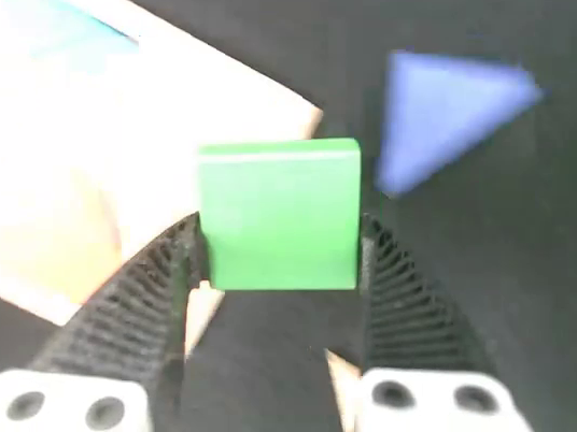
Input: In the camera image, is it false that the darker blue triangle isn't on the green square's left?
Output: no
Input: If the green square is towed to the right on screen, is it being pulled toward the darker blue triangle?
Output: yes
